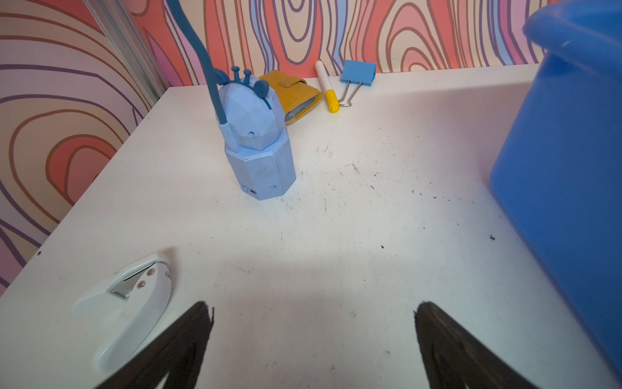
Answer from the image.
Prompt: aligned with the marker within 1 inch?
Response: No.

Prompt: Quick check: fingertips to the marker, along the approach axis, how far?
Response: The marker is 10.8 inches ahead.

